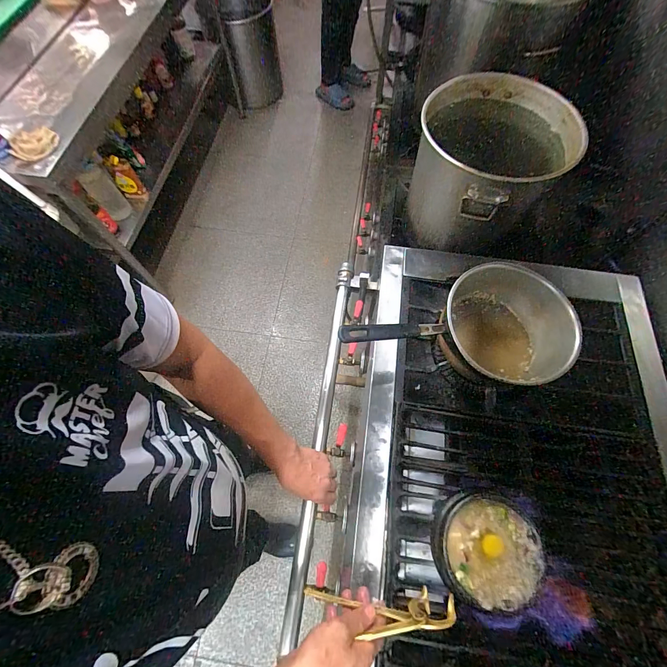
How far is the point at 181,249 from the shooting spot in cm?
169.1

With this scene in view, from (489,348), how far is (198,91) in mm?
2270

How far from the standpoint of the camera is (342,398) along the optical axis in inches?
54.50

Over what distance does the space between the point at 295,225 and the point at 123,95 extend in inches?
35.42

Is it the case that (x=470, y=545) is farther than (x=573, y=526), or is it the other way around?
(x=573, y=526)

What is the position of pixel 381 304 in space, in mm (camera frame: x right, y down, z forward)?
(122, -74, 810)

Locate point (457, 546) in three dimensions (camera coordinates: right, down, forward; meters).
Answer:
(0.188, 0.324, 0.487)

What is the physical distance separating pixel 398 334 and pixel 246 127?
2.089 metres

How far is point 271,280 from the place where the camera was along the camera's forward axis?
1.634 metres

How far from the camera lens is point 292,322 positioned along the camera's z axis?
154.4cm

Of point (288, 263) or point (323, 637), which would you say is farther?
point (288, 263)

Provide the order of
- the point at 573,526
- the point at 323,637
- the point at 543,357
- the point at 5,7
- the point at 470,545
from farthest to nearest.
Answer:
the point at 5,7 → the point at 543,357 → the point at 573,526 → the point at 470,545 → the point at 323,637

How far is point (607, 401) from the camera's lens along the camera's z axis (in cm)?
64.5

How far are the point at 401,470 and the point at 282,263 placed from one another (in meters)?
1.292

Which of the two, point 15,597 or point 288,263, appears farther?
point 288,263

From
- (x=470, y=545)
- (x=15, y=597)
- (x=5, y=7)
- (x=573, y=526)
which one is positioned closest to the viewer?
(x=15, y=597)

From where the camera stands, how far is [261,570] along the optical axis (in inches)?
45.74

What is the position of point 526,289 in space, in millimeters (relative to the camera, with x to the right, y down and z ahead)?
(397, -91, 660)

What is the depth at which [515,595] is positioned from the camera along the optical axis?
0.460m

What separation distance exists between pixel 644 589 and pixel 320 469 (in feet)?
1.779

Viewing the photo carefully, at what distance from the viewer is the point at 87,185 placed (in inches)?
45.30

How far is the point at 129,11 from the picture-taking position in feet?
4.053

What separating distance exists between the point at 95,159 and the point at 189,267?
0.589 m
